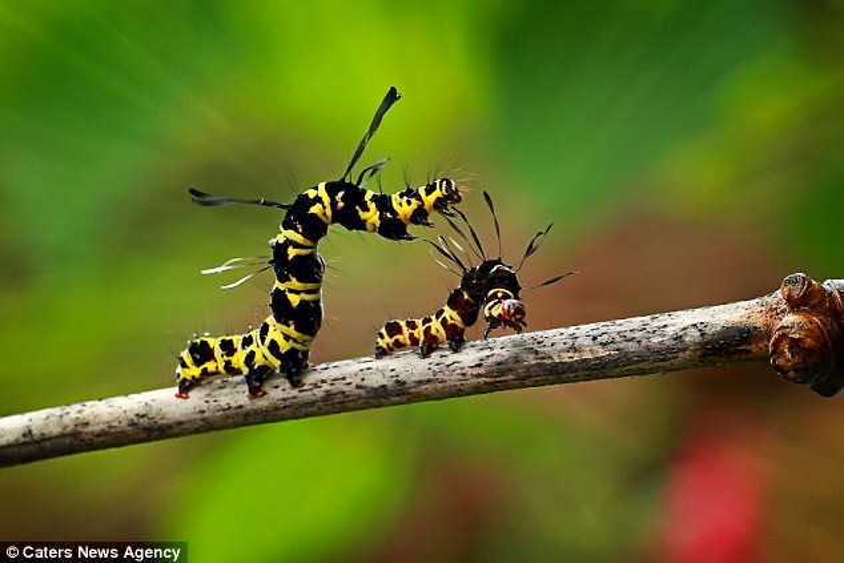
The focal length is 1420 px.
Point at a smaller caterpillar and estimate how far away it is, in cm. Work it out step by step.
Position in the image: (466, 298)
Edge pixels: (376, 357), (549, 229)
Size in pixels = √((549 − 376)² + (357 − 229)²) = 215 px
True size ≈ 2.1 cm
Distance = focal length × true size / size in pixels = 1420 × 2.1 / 215 = 13.9 cm
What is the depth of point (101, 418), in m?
0.143
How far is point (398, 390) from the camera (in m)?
0.130
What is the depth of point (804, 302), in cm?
11.4
